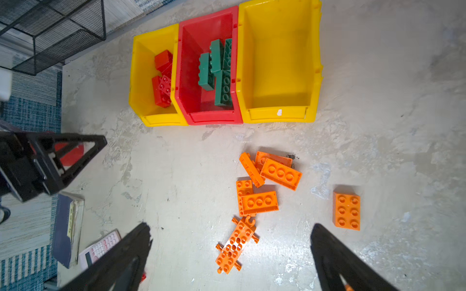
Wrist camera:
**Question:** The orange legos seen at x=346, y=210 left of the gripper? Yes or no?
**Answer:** No

